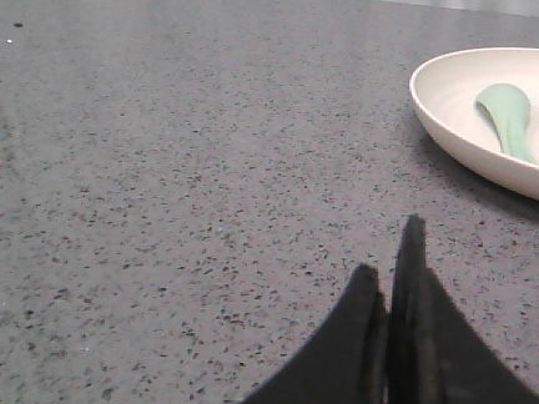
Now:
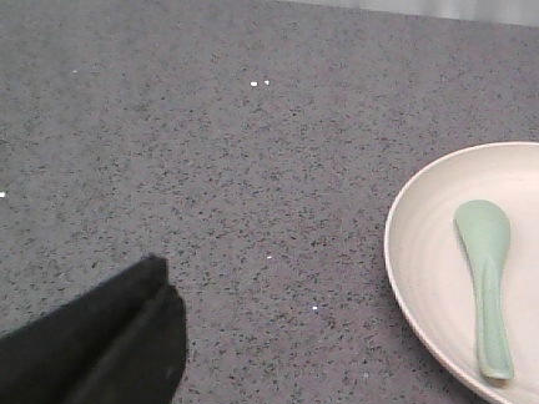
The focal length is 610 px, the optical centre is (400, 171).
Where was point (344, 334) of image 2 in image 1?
[372, 165]
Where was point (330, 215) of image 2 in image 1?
[352, 102]
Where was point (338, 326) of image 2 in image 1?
[366, 160]
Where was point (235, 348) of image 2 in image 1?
[264, 166]
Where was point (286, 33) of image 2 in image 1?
[303, 9]
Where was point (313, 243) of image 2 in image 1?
[337, 116]
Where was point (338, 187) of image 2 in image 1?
[359, 88]
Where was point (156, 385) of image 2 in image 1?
on the gripper
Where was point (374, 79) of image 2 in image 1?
[389, 35]
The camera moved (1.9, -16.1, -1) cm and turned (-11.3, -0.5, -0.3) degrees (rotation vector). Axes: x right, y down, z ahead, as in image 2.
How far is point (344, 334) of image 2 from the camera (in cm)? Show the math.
In image 1: (372, 165)
Lens distortion: small
With the camera's turn undone = (372, 165) rotated by (11.3, 0.5, 0.3) degrees = (377, 43)
Shift in y = 43 − 334 = -291 px
Pixels from centre = 43 − 171 = -128 px
Depth = (focal length × move down − pixels from centre × move ahead) / shift = (610 × (-16.1) − (-128) × (-1)) / (-291) = (-9821 − 128) / (-291) = -9949 / (-291) = 34.2 cm
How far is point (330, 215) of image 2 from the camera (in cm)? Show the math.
In image 1: (352, 102)
Lens distortion: small
With the camera's turn undone = (352, 102) rotated by (11.3, 0.5, 0.3) degrees = (356, -24)
Shift in y = -24 − 215 = -239 px
Pixels from centre = -24 − 171 = -195 px
Depth = (focal length × move down − pixels from centre × move ahead) / shift = (610 × (-16.1) − (-195) × (-1)) / (-239) = (-9821 − 195) / (-239) = -10016 / (-239) = 41.9 cm
